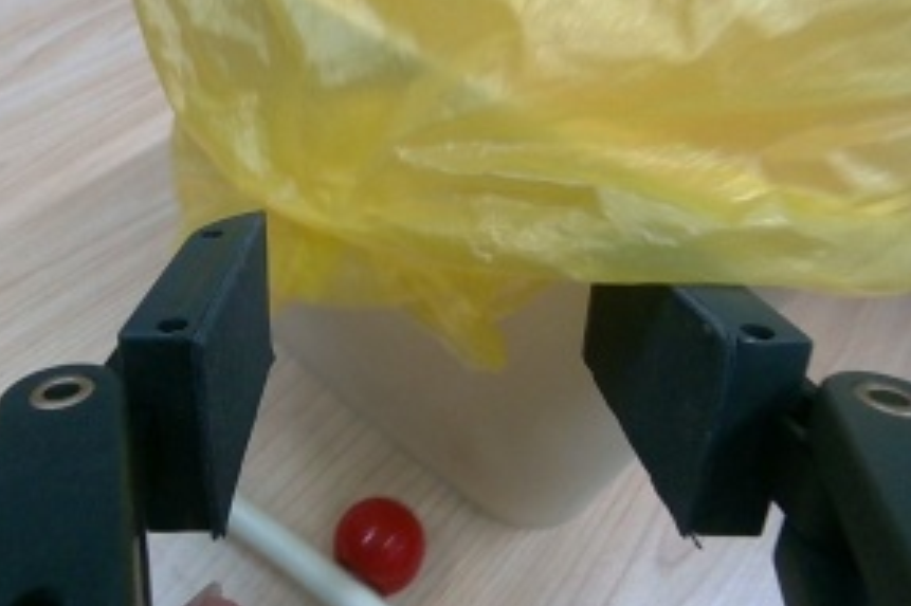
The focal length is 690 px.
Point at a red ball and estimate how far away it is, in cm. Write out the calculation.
Pixel: (379, 531)
Opposite edges: (349, 510), (414, 575)
Span in the image = sqrt((414 - 349)^2 + (575 - 510)^2) = 92 px
Actual span ≈ 2.3 cm
Depth = focal length * actual span / span in the image = 690 * 2.3 / 92 = 17.2 cm
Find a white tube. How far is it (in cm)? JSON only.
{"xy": [350, 601], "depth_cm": 17.1}
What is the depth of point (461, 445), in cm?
19.2
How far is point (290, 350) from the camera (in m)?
0.235
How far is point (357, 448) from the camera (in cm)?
21.6
